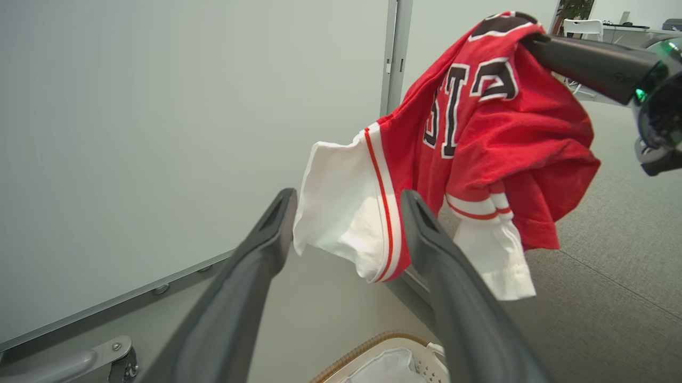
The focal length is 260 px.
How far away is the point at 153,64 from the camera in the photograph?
0.412m

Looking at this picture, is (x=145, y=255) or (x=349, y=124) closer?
(x=145, y=255)

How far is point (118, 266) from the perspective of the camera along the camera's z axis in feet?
1.677

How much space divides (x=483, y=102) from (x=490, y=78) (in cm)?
1.3

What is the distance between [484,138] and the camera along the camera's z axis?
145 millimetres

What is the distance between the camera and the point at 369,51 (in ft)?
2.159

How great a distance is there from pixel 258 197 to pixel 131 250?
279 mm

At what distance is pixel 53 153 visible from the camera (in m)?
0.381

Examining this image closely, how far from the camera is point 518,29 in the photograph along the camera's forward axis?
147 mm

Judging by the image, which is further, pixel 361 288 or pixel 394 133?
pixel 361 288

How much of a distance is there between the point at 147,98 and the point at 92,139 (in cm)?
10.8

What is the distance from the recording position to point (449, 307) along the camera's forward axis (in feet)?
0.216

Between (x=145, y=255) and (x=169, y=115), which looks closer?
(x=169, y=115)

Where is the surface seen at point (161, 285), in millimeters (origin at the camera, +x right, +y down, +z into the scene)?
(-450, 258, 631)

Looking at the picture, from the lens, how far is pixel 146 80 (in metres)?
0.416

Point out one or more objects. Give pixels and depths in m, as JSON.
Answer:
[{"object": "jersey", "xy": [480, 132], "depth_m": 0.151}]

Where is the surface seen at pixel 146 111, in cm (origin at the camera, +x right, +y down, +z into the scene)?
(-33.6, -12.4, 43.5)

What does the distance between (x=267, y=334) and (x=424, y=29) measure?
2.910 feet
